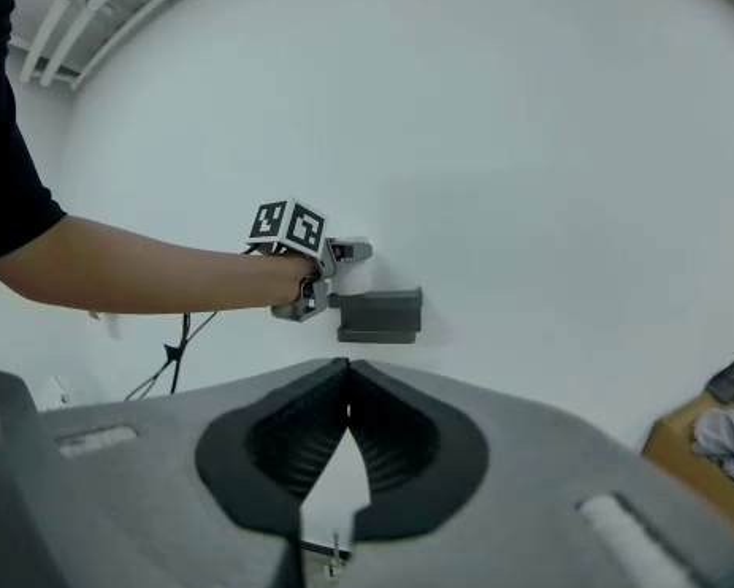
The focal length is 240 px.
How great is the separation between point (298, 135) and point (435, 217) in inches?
14.91

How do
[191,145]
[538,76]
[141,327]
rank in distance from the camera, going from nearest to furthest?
1. [538,76]
2. [191,145]
3. [141,327]

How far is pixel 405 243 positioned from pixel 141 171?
98.5cm

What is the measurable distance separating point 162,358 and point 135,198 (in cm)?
61.3

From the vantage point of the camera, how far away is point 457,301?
19.27 inches

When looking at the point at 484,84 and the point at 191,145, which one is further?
the point at 191,145

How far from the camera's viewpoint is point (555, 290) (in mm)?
451

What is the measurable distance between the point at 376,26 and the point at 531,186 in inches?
22.35

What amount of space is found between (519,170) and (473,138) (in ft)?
0.388

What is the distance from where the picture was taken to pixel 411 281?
496mm

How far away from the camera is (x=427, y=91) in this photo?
413 millimetres

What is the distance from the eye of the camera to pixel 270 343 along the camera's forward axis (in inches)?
23.07

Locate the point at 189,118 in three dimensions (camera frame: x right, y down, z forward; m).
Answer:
(-0.581, -0.554, 0.520)

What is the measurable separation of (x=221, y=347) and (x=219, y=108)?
0.722 metres

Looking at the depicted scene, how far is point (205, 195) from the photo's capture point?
0.551m

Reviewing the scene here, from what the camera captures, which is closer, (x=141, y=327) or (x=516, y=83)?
(x=516, y=83)

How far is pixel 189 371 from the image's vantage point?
0.672 meters

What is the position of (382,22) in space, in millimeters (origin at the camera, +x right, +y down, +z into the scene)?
(65, -694, 383)

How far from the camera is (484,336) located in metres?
0.493

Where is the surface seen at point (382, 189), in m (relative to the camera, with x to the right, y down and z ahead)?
(0.037, -0.219, 0.473)

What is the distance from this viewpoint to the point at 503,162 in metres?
0.421

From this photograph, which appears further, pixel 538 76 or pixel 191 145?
pixel 191 145

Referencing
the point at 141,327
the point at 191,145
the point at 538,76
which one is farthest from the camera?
the point at 141,327
